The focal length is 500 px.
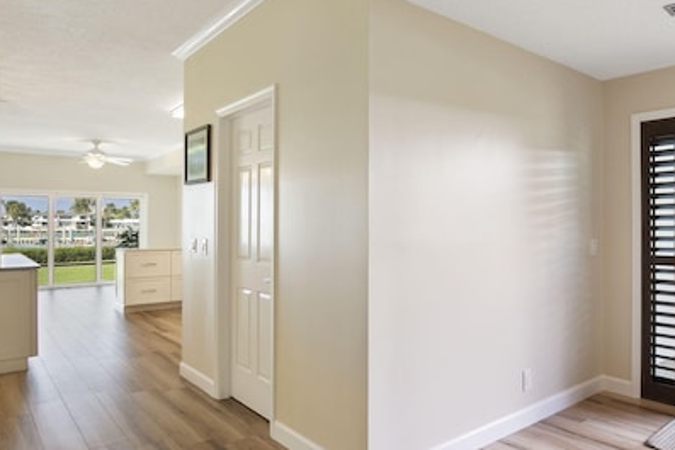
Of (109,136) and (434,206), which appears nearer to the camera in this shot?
(434,206)

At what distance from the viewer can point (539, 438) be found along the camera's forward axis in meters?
2.82

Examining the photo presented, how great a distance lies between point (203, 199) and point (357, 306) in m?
2.07

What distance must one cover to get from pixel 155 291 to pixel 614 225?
262 inches

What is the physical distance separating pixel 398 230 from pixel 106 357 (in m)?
3.94

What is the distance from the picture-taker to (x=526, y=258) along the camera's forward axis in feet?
9.86

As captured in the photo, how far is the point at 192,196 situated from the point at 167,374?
1551 millimetres

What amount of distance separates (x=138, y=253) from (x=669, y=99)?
7.17m

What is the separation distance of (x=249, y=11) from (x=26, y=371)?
12.3 feet

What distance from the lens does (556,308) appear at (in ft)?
10.6

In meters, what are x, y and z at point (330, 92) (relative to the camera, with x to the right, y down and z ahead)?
(-0.02, -0.67, 2.55)

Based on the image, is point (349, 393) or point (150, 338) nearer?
point (349, 393)

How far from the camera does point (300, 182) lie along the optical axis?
2794mm

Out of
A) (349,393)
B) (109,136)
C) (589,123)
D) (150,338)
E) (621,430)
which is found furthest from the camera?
(109,136)

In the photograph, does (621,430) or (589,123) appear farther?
(589,123)

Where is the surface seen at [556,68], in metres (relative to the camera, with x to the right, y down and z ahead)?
(1.51, -1.07, 3.19)

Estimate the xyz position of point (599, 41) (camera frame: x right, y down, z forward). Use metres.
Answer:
(1.59, -1.11, 2.78)

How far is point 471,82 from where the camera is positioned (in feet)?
8.87

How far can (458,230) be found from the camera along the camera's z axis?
2.65m

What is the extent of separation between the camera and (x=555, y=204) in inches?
126

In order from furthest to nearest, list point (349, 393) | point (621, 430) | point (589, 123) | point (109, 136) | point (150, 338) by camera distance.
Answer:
point (109, 136) > point (150, 338) > point (589, 123) > point (621, 430) > point (349, 393)

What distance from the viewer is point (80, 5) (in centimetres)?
343

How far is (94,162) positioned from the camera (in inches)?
333
